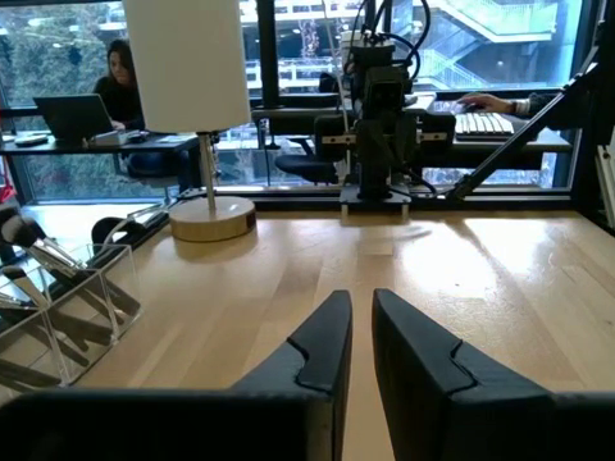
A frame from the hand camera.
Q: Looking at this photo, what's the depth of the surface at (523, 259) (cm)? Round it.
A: Looks like 53 cm.
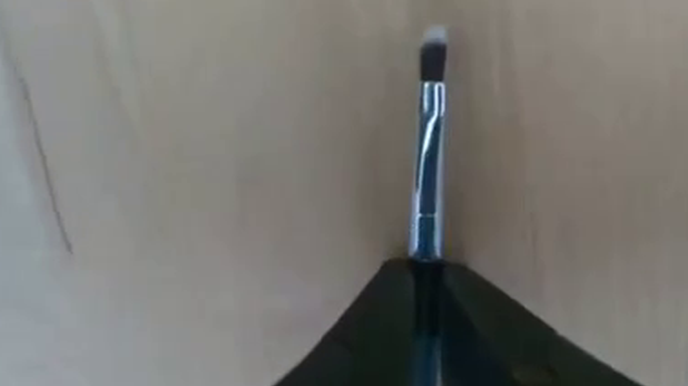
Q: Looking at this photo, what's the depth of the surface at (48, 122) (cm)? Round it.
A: Looks like 8 cm.
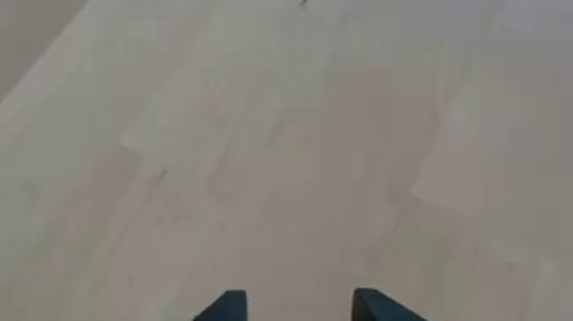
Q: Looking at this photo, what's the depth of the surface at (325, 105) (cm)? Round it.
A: Looks like 20 cm.
